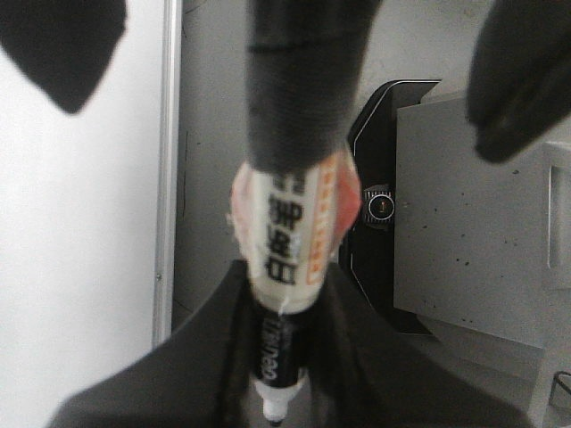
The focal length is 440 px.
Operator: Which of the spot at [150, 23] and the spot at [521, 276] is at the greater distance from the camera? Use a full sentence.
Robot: As for the spot at [150, 23] and the spot at [521, 276], the farther away is the spot at [521, 276].
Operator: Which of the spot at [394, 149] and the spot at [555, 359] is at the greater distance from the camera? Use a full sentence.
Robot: As for the spot at [394, 149] and the spot at [555, 359], the farther away is the spot at [394, 149].
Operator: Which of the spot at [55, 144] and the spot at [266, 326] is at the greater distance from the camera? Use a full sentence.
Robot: As for the spot at [55, 144] and the spot at [266, 326], the farther away is the spot at [55, 144].
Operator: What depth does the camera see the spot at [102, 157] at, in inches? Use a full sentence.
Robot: Relative to the camera, the spot at [102, 157] sits at a depth of 12.5 inches.
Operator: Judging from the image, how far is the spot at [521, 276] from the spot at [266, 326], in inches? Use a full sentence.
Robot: Measured point to point, the spot at [521, 276] and the spot at [266, 326] are 19.2 inches apart.
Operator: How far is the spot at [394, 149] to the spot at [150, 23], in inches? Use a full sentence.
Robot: The segment joining the spot at [394, 149] and the spot at [150, 23] has a length of 25.3 inches.
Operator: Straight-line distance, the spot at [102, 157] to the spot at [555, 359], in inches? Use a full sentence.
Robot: A straight line from the spot at [102, 157] to the spot at [555, 359] would be 18.3 inches long.
